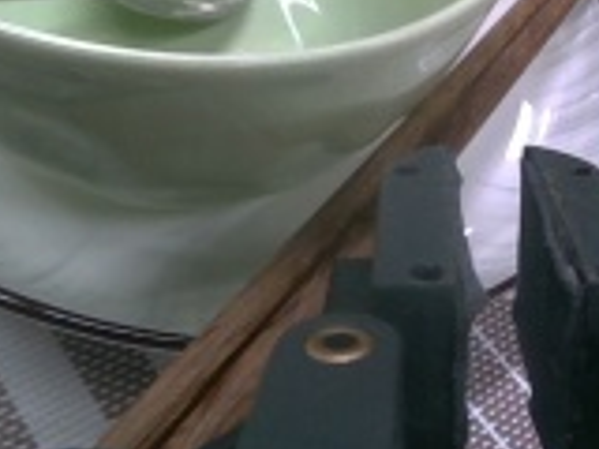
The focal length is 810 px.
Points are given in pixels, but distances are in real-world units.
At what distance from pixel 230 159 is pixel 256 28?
0.073 m

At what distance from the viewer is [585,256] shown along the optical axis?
78 mm

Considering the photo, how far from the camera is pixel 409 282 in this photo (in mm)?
77

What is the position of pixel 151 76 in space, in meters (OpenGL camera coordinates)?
(-0.018, 0.019, -0.104)

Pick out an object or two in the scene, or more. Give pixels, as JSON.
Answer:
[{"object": "chopsticks", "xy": [439, 99]}]

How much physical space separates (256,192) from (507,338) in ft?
0.227

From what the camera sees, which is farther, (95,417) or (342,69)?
(95,417)

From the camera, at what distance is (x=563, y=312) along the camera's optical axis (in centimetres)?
7.9

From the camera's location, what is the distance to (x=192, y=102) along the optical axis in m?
0.110

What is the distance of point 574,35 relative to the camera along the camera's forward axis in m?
0.196

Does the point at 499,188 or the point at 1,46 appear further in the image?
the point at 499,188

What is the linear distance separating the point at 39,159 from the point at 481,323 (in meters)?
0.094

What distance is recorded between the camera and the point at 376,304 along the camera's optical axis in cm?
7.7

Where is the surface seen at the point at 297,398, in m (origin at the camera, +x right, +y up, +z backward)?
(0.000, -0.013, -0.065)

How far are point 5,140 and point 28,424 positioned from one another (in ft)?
0.163

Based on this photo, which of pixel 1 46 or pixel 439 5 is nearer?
pixel 1 46

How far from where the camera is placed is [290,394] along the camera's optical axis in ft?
0.214

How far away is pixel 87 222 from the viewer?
165 mm
